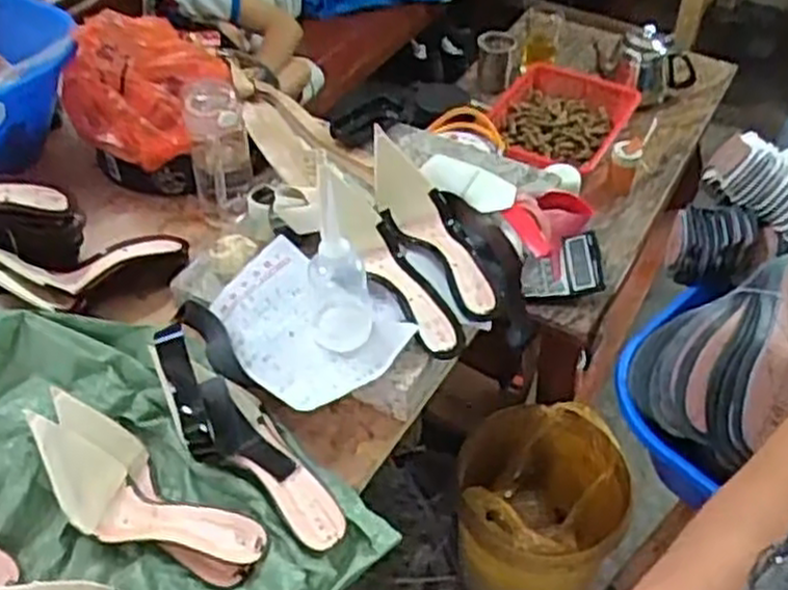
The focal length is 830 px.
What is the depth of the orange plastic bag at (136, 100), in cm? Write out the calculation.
Edge pixels: (62, 73), (190, 148)
True span ≈ 18.5 cm
Apparent span = √((190 − 62)² + (148 − 73)²) = 148 px
Distance from the camera = focal length × true span / apparent span = 830 × 18.5 / 148 = 103.8 cm
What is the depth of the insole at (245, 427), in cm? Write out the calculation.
Edge pixels: (172, 321), (321, 552)
True span ≈ 25.9 cm
Apparent span = √((321 − 172)² + (552 − 321)²) = 275 px
Distance from the camera = focal length × true span / apparent span = 830 × 25.9 / 275 = 78.2 cm
